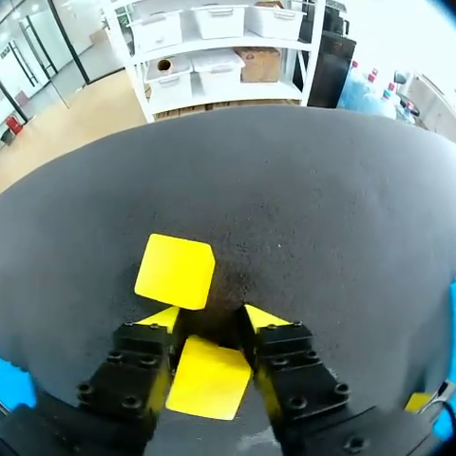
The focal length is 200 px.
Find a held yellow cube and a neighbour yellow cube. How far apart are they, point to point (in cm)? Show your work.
Held yellow cube: at (205, 377), depth ~ 7.6 cm
Neighbour yellow cube: at (175, 272), depth ~ 8.6 cm
Offset in the image plane ~ 5.2 cm
Depth offset = 8.6 - 7.6 = 1.0 cm
Straight-line distance = sqrt(offset in the image plane**2 + depth offset**2) = sqrt(5.2**2 + 1.0**2) = 5.3 cm
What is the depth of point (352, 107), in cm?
99.5
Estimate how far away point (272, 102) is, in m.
1.212
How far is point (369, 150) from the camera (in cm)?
14.0
